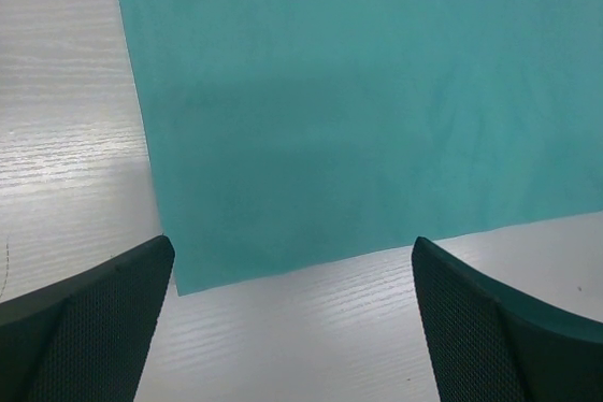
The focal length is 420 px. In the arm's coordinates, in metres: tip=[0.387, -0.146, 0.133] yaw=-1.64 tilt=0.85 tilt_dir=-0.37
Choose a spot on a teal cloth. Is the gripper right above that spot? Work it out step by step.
Teal cloth: at (347, 100)
Where the gripper would land: (236, 208)
Offset right in the image: about 0.073 m
Offset up in the image: about 0.069 m
Image right, in the arm's axes = (cos(yaw), sin(yaw)) = (cos(-1.64), sin(-1.64)) = (-0.069, -0.998)
Image up, in the arm's axes = (-sin(yaw), cos(yaw)) = (0.998, -0.069)
Move = offset right * image right + offset up * image up = 0.073 * (-0.069, -0.998) + 0.069 * (0.998, -0.069) = (0.064, -0.078) m
Goal = tip + move = (0.387, -0.146) + (0.064, -0.078) = (0.451, -0.224) m
Distance to move = sqrt(0.064^2 + (-0.078)^2) = 0.101 m
Lined up (within 0.02 m)? 0.101 >= 0.02, so no
